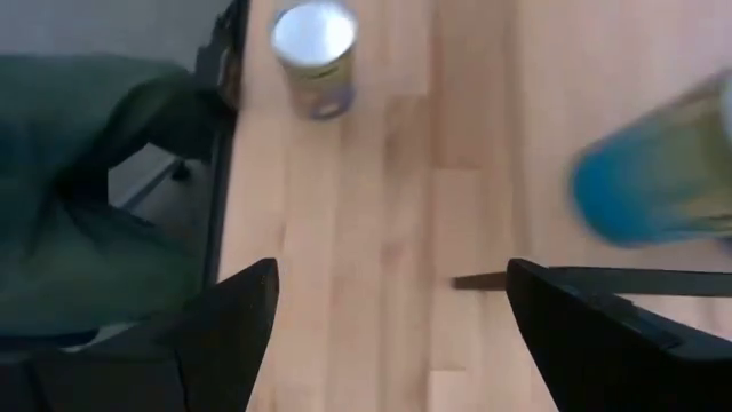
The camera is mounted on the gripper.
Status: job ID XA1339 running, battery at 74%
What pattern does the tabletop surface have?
Wooden planks with visible seams
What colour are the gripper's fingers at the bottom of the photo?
The gripper's fingers are black.
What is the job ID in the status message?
The job ID is XA1339.
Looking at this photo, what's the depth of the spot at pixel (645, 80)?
39.9 cm.
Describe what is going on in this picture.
A gripper is held over a table, with a small can near the top and a larger rounded container at the right edge. A thin, dark, stick-like object reaches in from the right. Someone's clothed legs appear to be visible beyond the table edge on the left.
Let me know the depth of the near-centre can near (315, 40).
28.7 cm.
